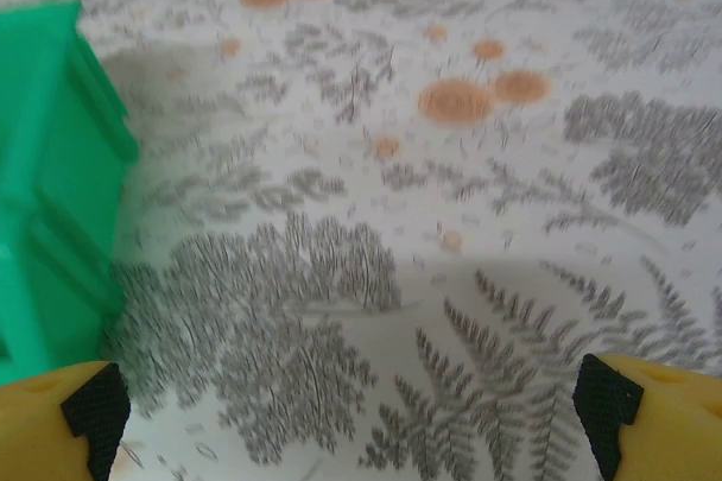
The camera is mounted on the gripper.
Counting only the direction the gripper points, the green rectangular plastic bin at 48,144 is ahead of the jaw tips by 3.5 inches.
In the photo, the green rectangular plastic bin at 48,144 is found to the left of the gripper.
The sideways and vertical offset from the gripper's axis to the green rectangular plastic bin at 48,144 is 4.2 inches left and 0.9 inches up.
